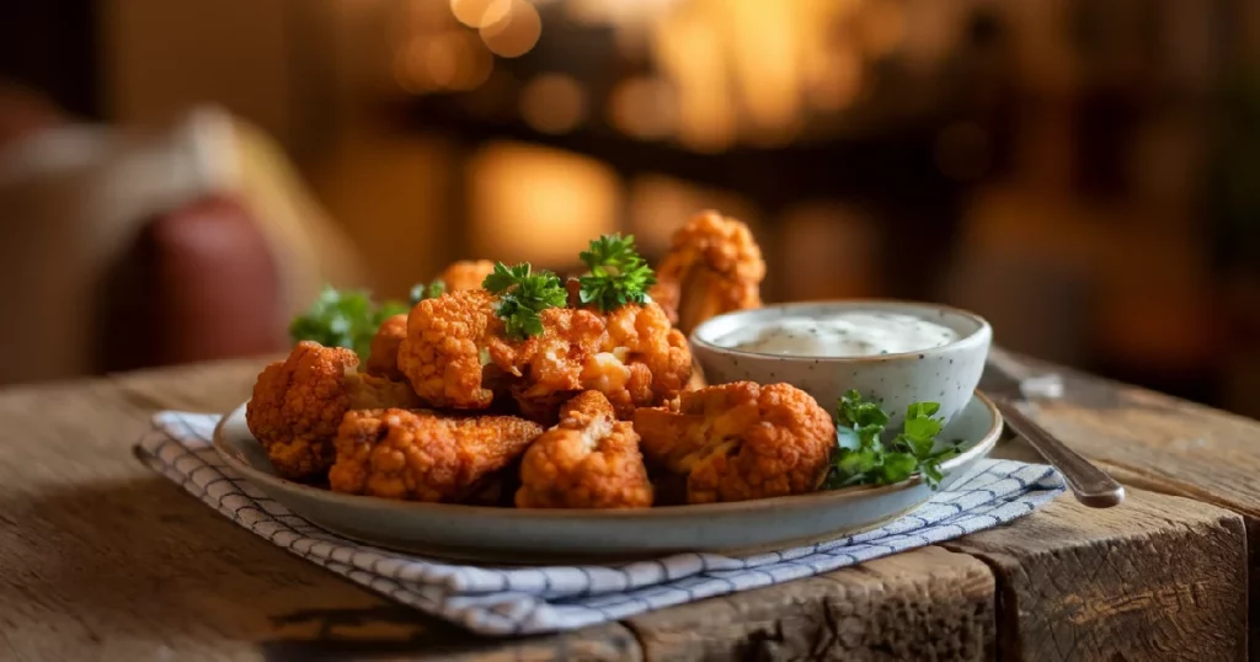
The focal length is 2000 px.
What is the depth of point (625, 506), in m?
0.62
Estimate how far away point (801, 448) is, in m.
0.62
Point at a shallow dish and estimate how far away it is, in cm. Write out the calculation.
Pixel: (606, 526)
Endpoints: (227, 463), (989, 450)
Span in the image = sqrt((989 - 227)^2 + (463 - 450)^2) = 762 px
True span: about 23.8 cm
Depth = focal length * true span / span in the image = 2000 * 23.8 / 762 = 62.5 cm
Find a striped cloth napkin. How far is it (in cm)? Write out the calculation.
Pixel: (588, 581)
Endpoints: (135, 449), (1048, 500)
Span in the image = sqrt((1048 - 135)^2 + (500 - 449)^2) = 914 px
True span: about 29.0 cm
Depth = focal length * true span / span in the image = 2000 * 29.0 / 914 = 63.5 cm
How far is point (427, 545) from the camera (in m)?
0.64
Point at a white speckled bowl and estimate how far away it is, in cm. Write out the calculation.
Pixel: (857, 372)
Endpoints: (693, 350), (983, 364)
Span in the image = sqrt((983 - 693)^2 + (364 - 350)^2) = 290 px
True span: about 10.0 cm
Depth = focal length * true span / span in the image = 2000 * 10.0 / 290 = 69.0 cm
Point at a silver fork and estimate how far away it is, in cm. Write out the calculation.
Pixel: (1050, 447)
Endpoints: (989, 351), (1109, 507)
Span in the image = sqrt((1109 - 989)^2 + (507 - 351)^2) = 197 px
True span: about 7.4 cm
Depth = focal length * true span / span in the image = 2000 * 7.4 / 197 = 75.1 cm
